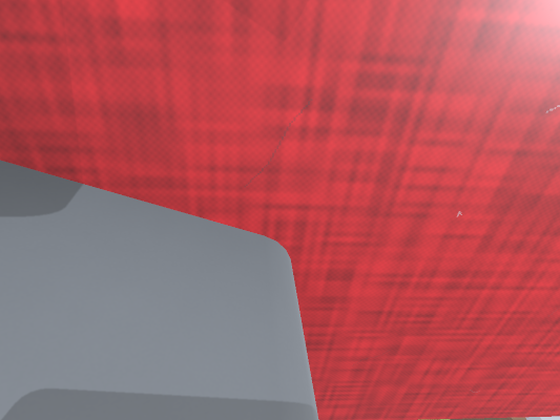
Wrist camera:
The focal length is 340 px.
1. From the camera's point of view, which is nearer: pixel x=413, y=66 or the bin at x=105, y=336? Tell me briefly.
Between pixel x=413, y=66 and the bin at x=105, y=336, the lens is nearest to the bin at x=105, y=336.
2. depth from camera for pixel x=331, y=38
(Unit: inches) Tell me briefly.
Pixel x=331, y=38 lies at roughly 3.3 inches from the camera.
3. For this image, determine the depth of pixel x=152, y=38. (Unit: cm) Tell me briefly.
From the viewpoint of this photo, pixel x=152, y=38 is 8.1 centimeters away.
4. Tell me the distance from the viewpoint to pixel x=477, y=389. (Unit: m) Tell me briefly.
The range from the camera to pixel x=477, y=389 is 0.185 meters.
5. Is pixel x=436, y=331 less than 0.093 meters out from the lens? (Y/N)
N
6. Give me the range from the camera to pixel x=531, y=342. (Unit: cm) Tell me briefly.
Pixel x=531, y=342 is at a depth of 16.4 centimeters.
